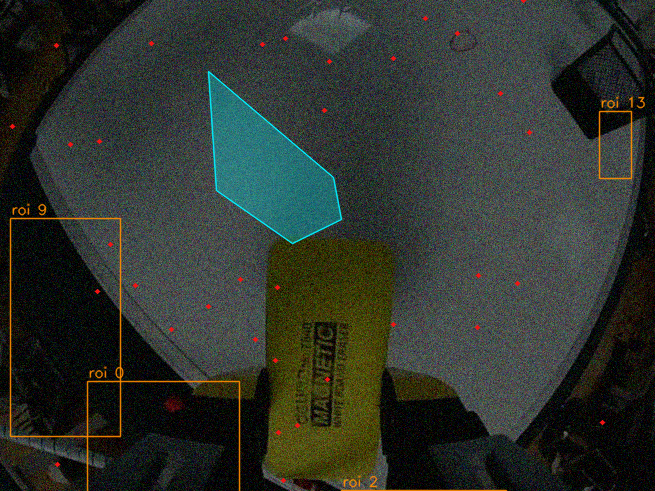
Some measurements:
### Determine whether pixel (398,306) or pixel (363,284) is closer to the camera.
Pixel (363,284) is closer to the camera.

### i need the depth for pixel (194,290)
That's 181 millimeters.

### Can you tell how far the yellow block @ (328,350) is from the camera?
I'd estimate 96 millimeters.

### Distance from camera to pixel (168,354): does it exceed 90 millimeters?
Yes.

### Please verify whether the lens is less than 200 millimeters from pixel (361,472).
Yes.

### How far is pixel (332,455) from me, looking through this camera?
About 90 millimeters from the camera.

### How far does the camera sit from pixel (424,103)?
Pixel (424,103) sits about 189 millimeters away.

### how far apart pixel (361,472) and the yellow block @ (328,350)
~57 millimeters

